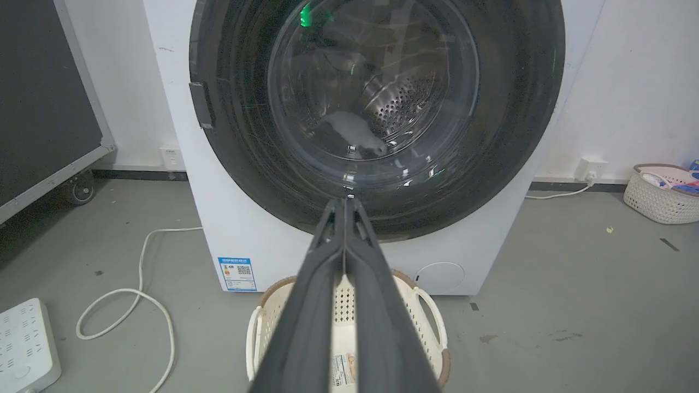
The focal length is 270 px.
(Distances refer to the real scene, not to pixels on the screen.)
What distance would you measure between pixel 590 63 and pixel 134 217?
1.659 metres

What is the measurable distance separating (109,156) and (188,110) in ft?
3.311

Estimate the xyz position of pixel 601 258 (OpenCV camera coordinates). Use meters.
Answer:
(0.791, 0.216, 0.799)

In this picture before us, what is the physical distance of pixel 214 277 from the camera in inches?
27.50

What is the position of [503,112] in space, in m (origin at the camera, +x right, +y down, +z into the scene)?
(0.222, -0.111, 0.378)

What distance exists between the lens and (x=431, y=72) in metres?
0.416

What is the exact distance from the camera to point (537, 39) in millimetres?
325

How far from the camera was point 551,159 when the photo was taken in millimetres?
1060

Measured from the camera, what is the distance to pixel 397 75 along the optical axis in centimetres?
42.3

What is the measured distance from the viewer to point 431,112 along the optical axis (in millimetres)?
453

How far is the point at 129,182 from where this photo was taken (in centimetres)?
110.1

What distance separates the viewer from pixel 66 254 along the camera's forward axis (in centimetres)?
75.0

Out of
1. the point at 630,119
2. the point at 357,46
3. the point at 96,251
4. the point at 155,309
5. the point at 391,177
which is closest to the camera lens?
the point at 357,46

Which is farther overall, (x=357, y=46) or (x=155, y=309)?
(x=155, y=309)

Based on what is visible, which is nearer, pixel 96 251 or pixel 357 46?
pixel 357 46

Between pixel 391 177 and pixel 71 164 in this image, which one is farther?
pixel 71 164

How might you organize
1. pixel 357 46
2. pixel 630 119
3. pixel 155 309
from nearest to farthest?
1. pixel 357 46
2. pixel 155 309
3. pixel 630 119

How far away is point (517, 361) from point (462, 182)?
427 millimetres

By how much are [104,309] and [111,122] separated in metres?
0.750

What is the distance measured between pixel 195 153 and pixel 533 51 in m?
0.512

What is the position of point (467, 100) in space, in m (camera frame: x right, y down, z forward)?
(0.187, -0.140, 0.414)

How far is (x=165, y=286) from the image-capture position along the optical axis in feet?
2.189

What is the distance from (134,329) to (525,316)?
0.907 m
